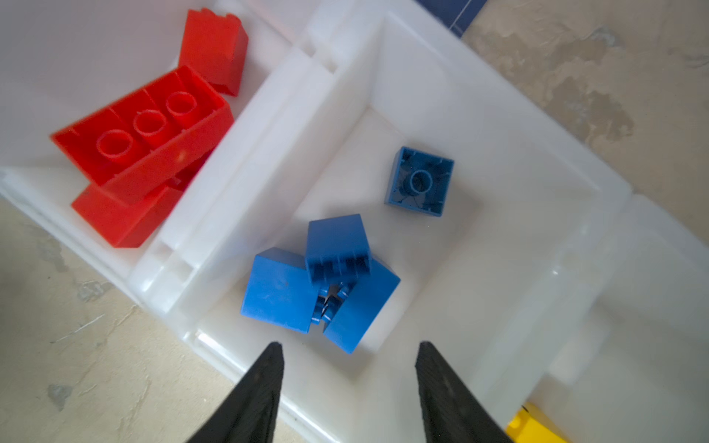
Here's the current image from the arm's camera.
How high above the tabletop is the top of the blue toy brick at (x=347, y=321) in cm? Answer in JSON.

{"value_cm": 3.6}

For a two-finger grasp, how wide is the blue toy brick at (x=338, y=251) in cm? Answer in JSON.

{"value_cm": 3.2}

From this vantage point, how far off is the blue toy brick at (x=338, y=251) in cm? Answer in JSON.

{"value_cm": 12.5}

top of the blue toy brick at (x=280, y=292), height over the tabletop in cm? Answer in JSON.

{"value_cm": 3.7}

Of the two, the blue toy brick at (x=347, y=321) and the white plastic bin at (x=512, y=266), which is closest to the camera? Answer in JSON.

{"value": "white plastic bin"}

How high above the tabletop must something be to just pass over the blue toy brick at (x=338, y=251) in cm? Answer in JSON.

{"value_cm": 4.8}

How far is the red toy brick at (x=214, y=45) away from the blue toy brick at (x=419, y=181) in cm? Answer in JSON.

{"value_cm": 14.9}

